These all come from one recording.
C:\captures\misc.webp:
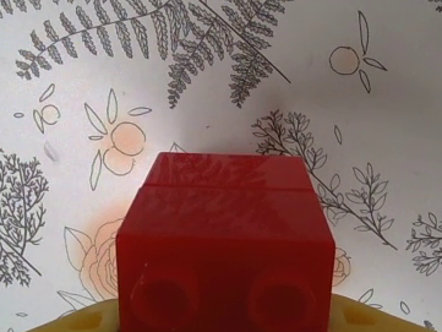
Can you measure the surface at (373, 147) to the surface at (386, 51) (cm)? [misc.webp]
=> The distance of the surface at (373, 147) from the surface at (386, 51) is about 2.8 cm.
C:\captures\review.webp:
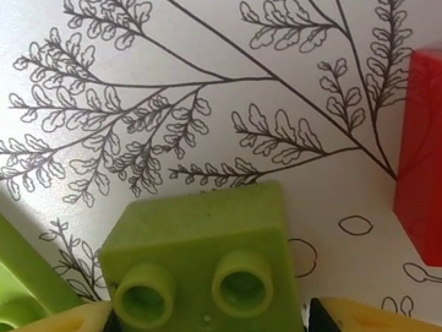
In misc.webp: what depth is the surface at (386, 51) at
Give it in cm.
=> In camera coordinates, the surface at (386, 51) has a depth of 13.2 cm.
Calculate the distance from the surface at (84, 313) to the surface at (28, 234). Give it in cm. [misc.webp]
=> Between the surface at (84, 313) and the surface at (28, 234), the distance is 8.1 cm.
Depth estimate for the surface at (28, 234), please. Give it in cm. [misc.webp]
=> From the lens, the surface at (28, 234) is about 15.6 cm away.
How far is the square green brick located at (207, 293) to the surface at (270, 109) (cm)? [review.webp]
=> The real-world distance between the square green brick located at (207, 293) and the surface at (270, 109) is approximately 3.4 cm.
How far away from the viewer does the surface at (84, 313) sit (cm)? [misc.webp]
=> The distance from the camera to the surface at (84, 313) is 8.5 cm.
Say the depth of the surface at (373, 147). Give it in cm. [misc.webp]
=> The photo places the surface at (373, 147) at a depth of 14.1 cm.
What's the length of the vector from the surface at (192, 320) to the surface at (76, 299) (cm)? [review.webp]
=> The distance separating the surface at (192, 320) and the surface at (76, 299) is roughly 3.5 cm.
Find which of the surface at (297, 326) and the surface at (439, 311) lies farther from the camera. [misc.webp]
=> Between the surface at (439, 311) and the surface at (297, 326), the one that lies farther from the camera is the surface at (439, 311).
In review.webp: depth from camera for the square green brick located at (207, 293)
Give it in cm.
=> Seen from the camera, the square green brick located at (207, 293) lies at a depth of 8.1 cm.
